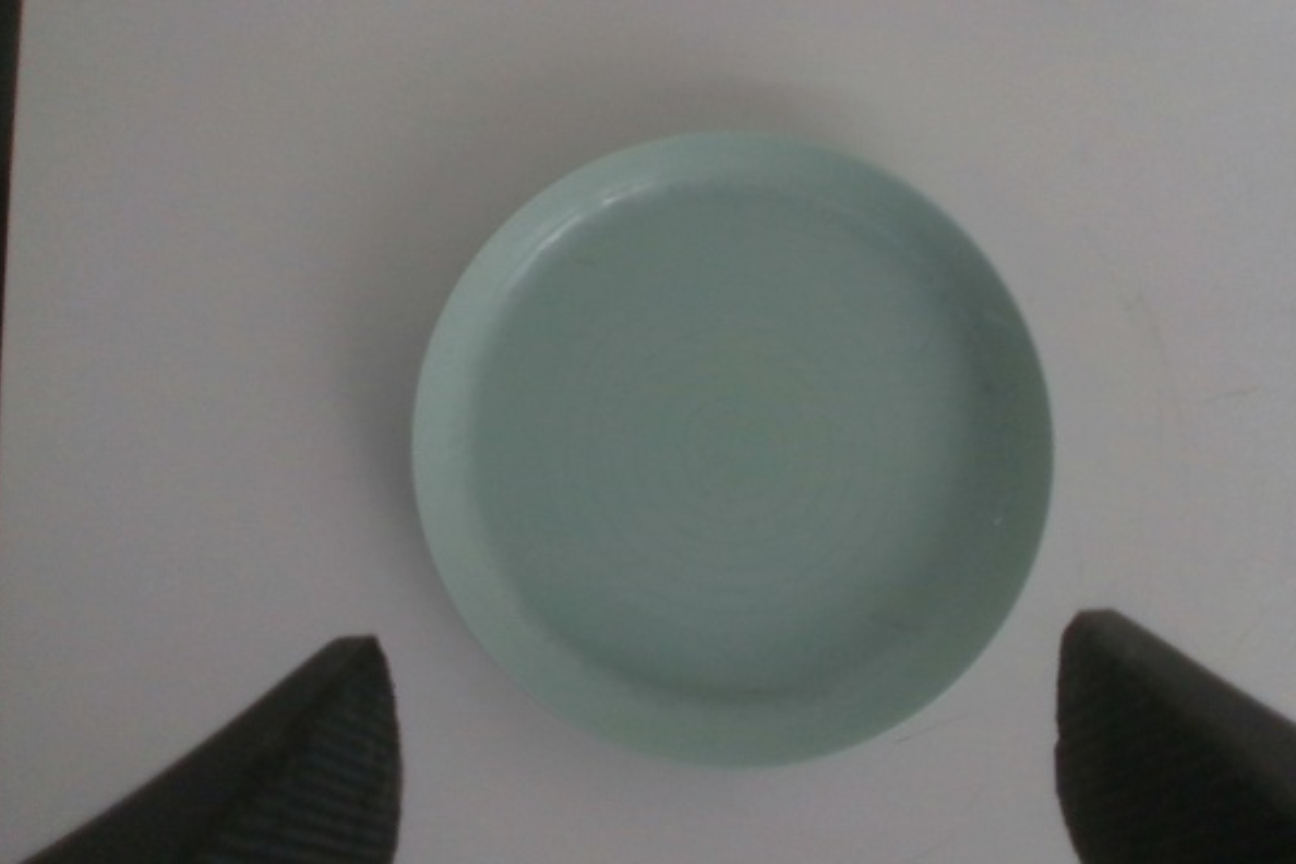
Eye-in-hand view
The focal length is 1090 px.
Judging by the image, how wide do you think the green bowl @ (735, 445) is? 7.4 inches
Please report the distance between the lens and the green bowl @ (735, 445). 13.2 inches
